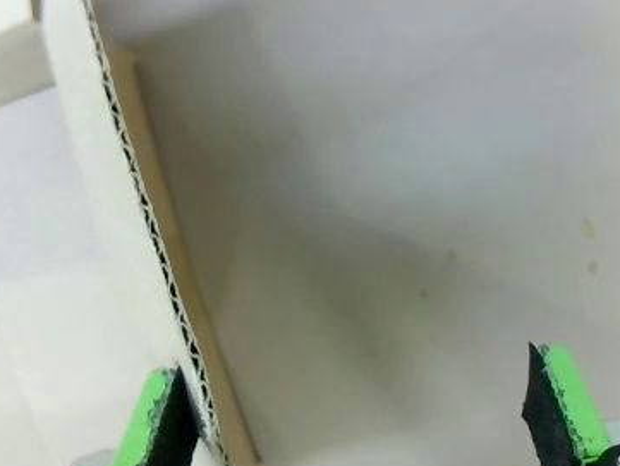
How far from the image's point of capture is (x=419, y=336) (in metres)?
0.337

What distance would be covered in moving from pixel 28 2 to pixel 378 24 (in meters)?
0.177

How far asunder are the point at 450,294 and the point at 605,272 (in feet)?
0.298

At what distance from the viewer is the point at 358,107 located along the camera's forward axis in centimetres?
32.2

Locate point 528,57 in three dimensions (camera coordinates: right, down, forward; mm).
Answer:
(116, -94, 312)

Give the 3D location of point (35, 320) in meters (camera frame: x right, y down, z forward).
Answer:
(-0.161, 0.051, 0.341)

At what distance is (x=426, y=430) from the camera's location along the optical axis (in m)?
0.345

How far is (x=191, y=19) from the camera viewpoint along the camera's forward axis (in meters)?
0.320

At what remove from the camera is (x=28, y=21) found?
8.59 inches

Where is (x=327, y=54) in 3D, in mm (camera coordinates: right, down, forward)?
(9, -94, 319)

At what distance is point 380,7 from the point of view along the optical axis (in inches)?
12.33

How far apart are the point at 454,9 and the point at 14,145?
254 millimetres

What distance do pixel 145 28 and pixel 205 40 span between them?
3.5cm

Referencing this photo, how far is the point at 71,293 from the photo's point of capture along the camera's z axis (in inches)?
13.26

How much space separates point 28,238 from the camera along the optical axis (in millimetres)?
334

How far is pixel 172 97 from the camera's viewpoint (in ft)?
1.072

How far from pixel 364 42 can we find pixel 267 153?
7.8 centimetres

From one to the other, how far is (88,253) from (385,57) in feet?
0.633
